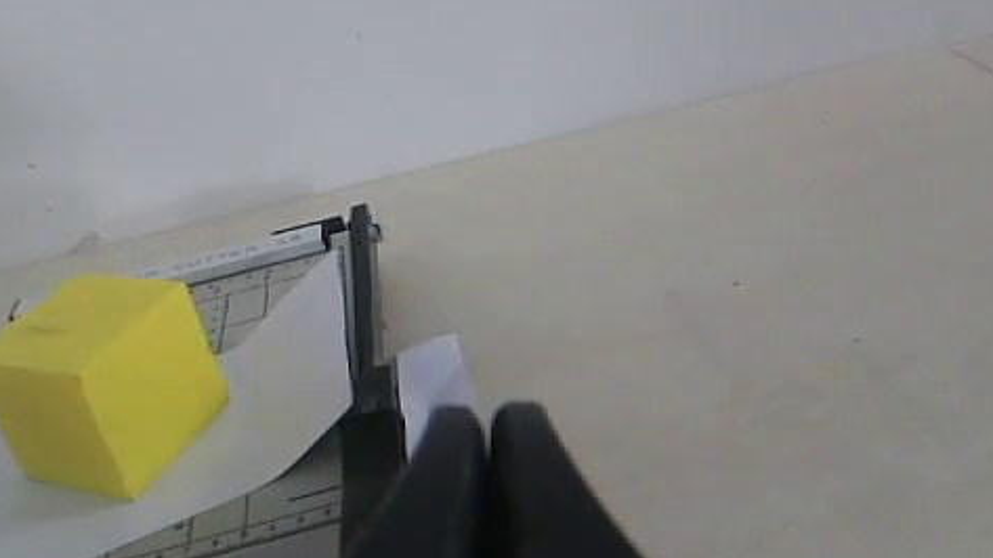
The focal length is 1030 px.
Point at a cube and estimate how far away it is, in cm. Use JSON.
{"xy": [99, 387], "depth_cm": 38.5}
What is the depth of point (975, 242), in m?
0.503
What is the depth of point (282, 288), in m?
0.524
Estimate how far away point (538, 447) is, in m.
0.104
